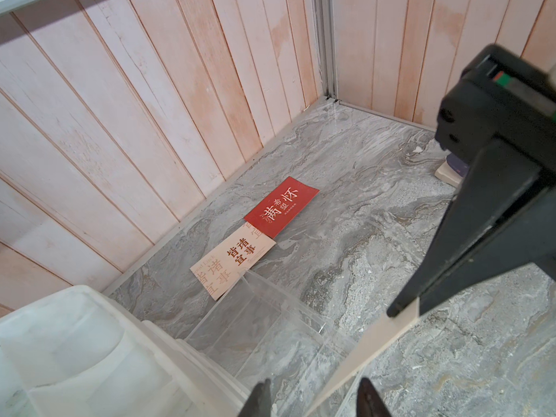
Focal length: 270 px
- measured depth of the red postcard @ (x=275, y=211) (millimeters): 545
